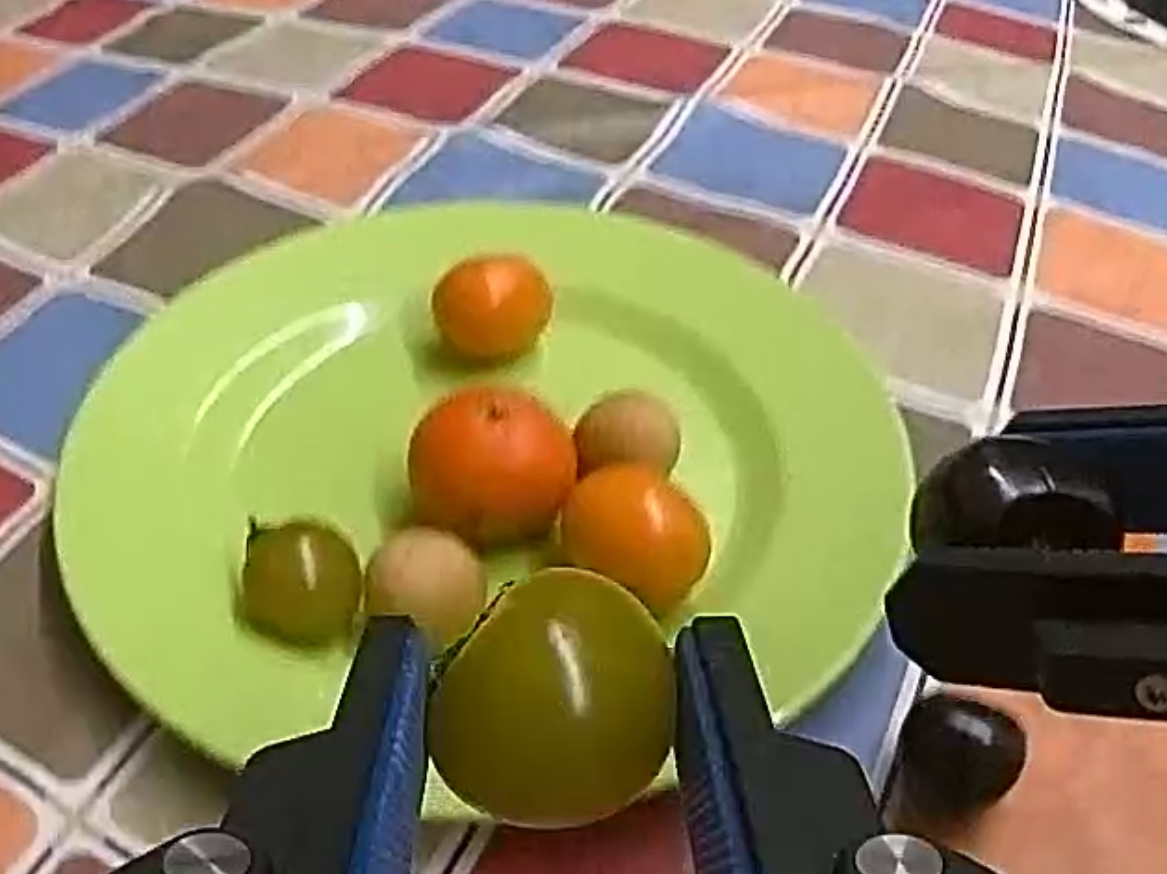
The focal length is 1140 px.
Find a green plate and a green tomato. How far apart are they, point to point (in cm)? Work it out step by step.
Green plate: at (279, 392), depth ≈ 32.3 cm
Green tomato: at (557, 702), depth ≈ 11.0 cm
Offset in the image plane ≈ 8.3 cm
Depth offset = 32.3 - 11.0 = 21.3 cm
Total distance = √(offset in the image plane² + depth offset²) = √(8.3² + 21.3²) = 22.9 cm
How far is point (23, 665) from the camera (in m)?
0.253
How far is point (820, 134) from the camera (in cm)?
47.0
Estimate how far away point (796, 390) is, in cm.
31.2
